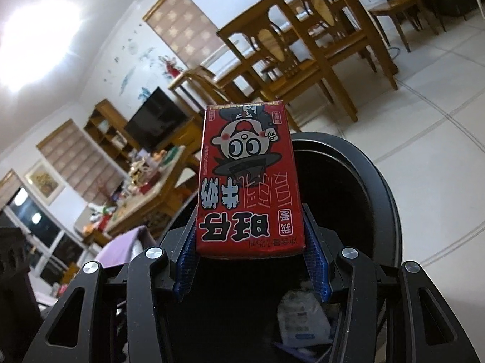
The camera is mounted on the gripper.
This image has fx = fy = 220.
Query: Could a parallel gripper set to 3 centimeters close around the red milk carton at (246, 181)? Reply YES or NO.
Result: NO
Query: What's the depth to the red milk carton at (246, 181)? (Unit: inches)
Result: 4.2 inches
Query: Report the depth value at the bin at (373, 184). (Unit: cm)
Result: 13.1 centimeters
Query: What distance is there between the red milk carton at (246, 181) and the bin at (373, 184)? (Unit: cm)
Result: 8.7 centimeters
